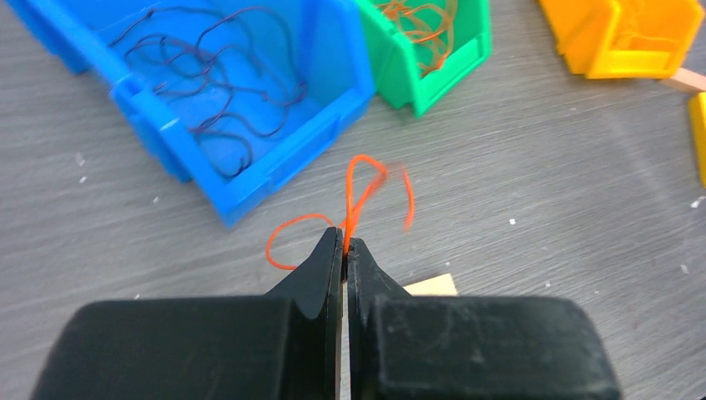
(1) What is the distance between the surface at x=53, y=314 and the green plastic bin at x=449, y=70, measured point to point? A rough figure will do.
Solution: approximately 14 inches
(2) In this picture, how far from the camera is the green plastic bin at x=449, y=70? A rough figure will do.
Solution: approximately 13 inches
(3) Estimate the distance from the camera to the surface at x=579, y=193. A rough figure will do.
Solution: approximately 14 inches
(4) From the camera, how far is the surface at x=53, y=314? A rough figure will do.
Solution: approximately 9 inches
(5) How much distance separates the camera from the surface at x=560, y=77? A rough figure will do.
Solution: approximately 16 inches
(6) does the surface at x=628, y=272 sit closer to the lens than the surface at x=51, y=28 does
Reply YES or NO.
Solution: NO
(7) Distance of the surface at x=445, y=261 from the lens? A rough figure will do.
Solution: approximately 12 inches
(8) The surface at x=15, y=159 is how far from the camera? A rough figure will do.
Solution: approximately 10 inches
